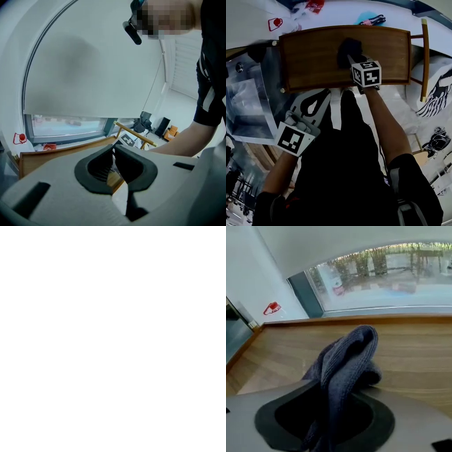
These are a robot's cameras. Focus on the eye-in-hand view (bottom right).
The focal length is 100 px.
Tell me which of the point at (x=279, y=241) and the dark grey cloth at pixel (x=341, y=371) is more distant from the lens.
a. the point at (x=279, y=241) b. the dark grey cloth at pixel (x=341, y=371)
a.

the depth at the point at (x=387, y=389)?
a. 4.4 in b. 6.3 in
a.

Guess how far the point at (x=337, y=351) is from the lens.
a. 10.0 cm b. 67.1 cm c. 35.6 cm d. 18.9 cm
a.

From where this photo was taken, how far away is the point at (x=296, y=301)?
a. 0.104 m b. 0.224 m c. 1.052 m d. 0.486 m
d.

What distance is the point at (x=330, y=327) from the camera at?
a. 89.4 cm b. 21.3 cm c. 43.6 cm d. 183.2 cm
b.

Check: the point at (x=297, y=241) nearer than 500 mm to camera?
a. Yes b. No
a.

